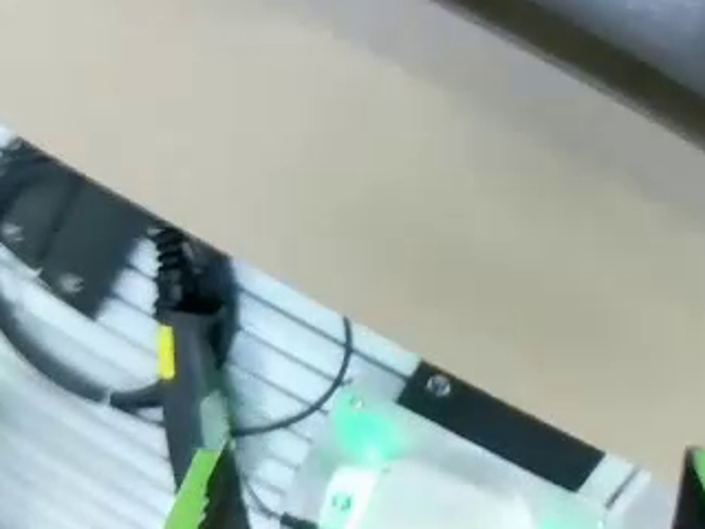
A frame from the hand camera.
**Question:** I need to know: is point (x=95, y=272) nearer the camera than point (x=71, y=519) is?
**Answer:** yes

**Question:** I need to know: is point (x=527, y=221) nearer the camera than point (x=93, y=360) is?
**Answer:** yes

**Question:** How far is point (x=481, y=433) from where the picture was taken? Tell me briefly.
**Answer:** It's about 570 millimeters away.

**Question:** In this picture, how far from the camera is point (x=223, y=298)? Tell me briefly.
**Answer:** Point (x=223, y=298) sits about 580 millimeters away.

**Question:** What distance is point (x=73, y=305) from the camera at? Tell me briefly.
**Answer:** Point (x=73, y=305) sits about 603 millimeters away.

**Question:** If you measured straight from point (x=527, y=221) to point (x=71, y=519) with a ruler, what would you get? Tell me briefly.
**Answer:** Approximately 558 millimeters.

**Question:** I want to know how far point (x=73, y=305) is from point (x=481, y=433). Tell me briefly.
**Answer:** My estimate is 326 millimeters.

